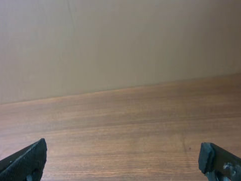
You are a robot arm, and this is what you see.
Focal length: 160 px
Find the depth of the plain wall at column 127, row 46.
roughly 583 millimeters
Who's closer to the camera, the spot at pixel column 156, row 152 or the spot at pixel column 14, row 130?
the spot at pixel column 156, row 152
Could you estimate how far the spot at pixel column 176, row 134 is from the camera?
roughly 363 millimeters
